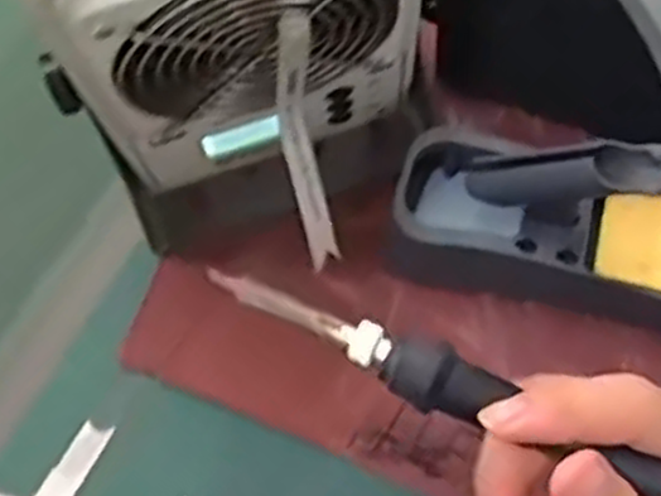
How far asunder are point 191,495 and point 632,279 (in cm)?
23.2

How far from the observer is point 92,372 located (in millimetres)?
491

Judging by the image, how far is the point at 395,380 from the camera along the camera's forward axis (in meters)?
0.300

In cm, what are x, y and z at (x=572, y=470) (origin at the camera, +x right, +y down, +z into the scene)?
(6.8, 6.1, 26.7)

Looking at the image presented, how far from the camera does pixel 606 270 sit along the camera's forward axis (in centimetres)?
46.7

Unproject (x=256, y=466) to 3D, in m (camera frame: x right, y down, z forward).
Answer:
(-0.032, 0.099, 0.457)

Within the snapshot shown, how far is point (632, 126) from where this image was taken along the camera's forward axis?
1.681 feet

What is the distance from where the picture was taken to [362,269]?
50.4 centimetres

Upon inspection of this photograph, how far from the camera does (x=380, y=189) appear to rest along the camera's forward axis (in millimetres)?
530

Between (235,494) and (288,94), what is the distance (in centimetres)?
19.0

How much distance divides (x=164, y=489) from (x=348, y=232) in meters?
0.155

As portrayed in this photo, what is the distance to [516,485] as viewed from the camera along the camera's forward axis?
30.9 cm

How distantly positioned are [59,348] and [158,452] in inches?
3.10

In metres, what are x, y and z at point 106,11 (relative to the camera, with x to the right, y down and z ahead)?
(-0.075, -0.080, 0.324)

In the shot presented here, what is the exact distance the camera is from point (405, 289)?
0.498m

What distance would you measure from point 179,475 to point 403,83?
0.221 meters

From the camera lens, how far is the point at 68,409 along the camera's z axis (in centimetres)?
48.2
